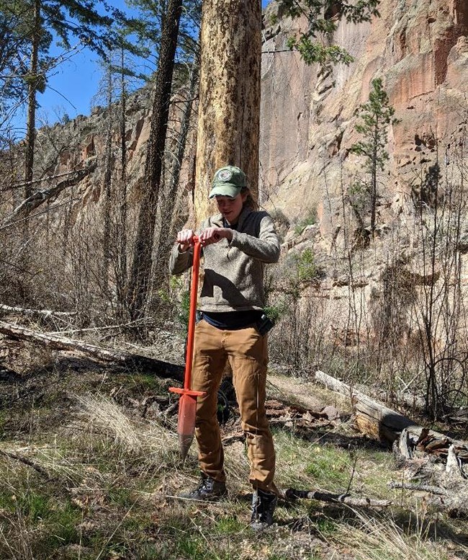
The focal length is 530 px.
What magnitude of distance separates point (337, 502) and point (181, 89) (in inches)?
580

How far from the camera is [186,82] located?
18031 mm

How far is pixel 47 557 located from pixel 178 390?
991mm

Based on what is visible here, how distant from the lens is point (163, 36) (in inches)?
404

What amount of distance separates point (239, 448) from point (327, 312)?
752cm

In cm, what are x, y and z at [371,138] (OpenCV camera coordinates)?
(698, -714, 2700)

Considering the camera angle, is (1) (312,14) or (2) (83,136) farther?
(2) (83,136)

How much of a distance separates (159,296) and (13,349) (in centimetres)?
253

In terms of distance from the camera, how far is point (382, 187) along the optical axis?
27203 millimetres

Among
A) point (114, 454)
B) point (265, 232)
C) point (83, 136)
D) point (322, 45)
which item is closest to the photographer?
point (265, 232)

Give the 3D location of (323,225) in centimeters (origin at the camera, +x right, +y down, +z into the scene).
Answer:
(447, -273, 2659)

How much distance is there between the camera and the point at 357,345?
7.57 metres

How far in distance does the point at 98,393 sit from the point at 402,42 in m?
28.1

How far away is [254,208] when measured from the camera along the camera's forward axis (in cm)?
425

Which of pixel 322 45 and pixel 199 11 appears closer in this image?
pixel 322 45

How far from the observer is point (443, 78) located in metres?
25.0

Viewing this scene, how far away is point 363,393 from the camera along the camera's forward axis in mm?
6988

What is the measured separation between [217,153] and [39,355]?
9.70ft

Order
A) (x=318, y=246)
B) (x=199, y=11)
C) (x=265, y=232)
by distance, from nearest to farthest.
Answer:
1. (x=265, y=232)
2. (x=199, y=11)
3. (x=318, y=246)

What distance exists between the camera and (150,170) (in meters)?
9.57

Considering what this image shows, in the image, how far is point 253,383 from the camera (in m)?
3.04

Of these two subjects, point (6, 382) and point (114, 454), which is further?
point (6, 382)

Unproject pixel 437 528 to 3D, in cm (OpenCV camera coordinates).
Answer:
(125, 153, 329)
